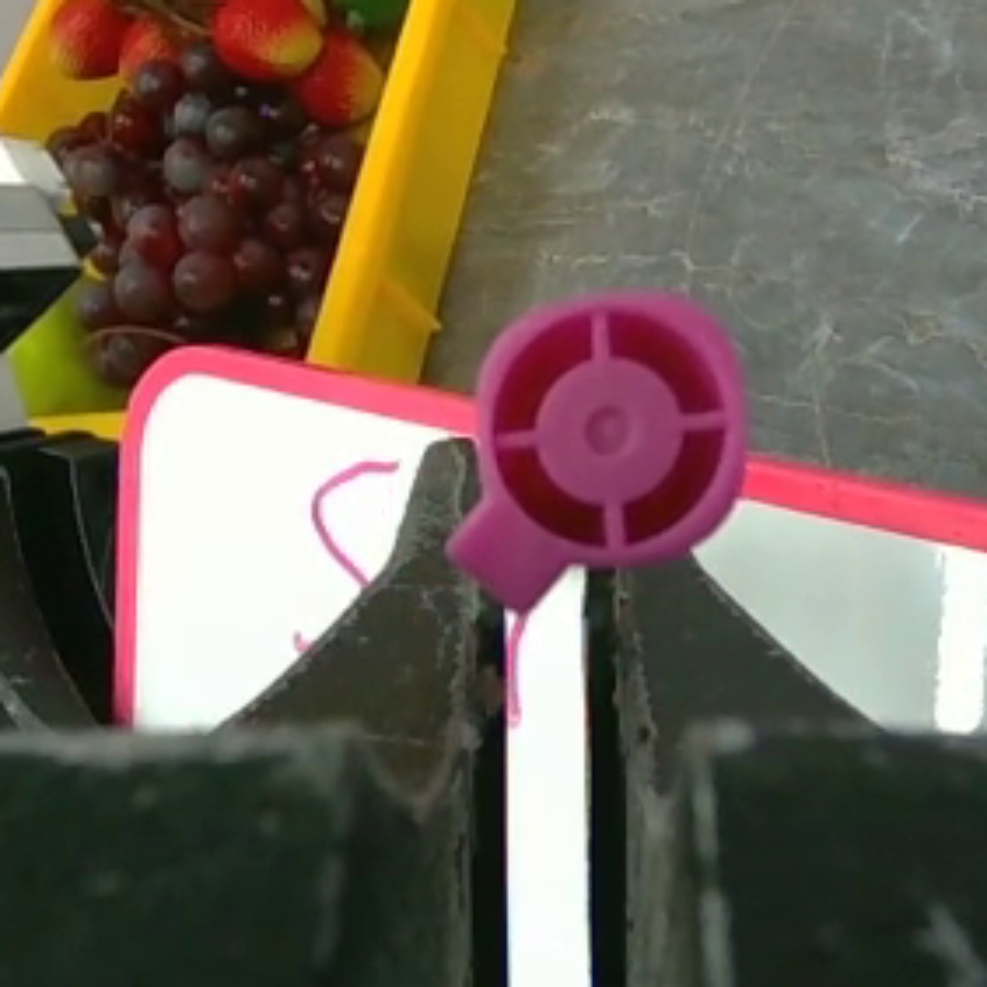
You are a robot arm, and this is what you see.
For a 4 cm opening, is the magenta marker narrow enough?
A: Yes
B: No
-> A
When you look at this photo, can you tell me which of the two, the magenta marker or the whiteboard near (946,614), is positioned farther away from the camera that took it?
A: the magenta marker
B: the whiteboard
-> B
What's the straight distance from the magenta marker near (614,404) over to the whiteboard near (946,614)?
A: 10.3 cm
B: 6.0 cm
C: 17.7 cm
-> A
